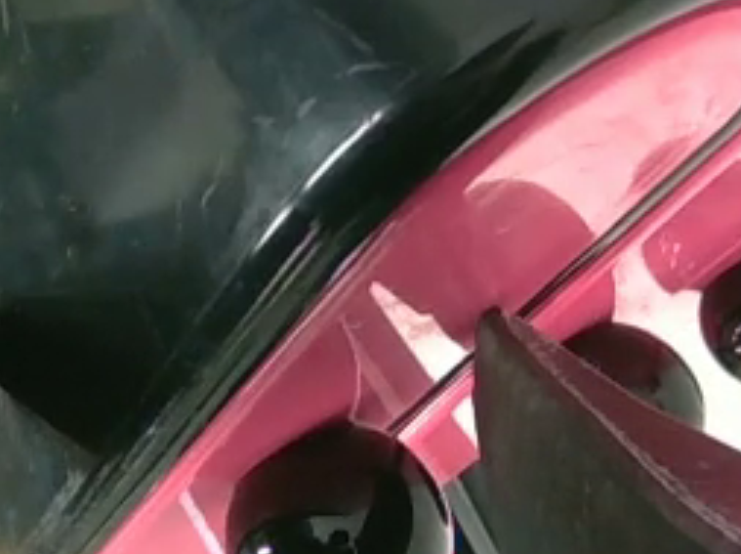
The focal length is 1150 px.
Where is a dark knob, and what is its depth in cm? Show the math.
Location: (341, 529)
Edge pixels: (229, 537), (449, 537)
Apparent size = 449 - 229 = 220 px
Physical size ≈ 2.8 cm
Distance = focal length * physical size / apparent size = 1150 * 2.8 / 220 = 14.6 cm
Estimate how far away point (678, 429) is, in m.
0.10
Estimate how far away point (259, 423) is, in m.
0.13
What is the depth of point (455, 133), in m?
0.10
